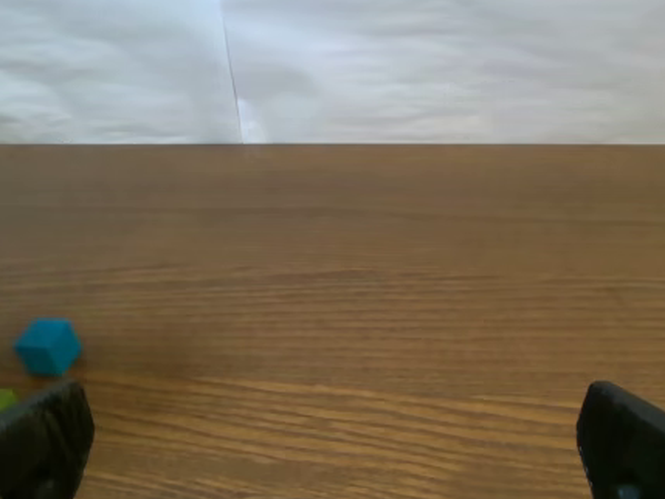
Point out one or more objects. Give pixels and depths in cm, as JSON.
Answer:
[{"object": "blue cube", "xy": [48, 347], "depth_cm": 33.0}]

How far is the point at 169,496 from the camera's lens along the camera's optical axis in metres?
0.26

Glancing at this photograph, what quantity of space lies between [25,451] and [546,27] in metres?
0.59

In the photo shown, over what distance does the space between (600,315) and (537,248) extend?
8.7 cm

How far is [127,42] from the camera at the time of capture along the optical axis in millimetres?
607

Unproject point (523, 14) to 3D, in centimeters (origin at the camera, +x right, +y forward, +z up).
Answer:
(19.8, 52.6, 24.4)

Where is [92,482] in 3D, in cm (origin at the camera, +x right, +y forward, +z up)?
(-13.0, 27.2, -12.6)

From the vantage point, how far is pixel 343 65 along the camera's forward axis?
583 mm

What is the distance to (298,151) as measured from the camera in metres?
0.63

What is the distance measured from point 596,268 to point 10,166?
2.246 feet

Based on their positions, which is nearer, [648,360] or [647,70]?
[648,360]

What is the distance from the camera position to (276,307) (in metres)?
0.39

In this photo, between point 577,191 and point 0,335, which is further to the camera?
point 577,191

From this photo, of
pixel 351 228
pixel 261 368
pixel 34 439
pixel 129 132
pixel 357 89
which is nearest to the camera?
pixel 34 439

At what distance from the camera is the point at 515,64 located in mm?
555

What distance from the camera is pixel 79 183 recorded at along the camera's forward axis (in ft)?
1.95

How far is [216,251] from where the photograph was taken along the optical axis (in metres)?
0.46

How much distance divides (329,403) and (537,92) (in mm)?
441
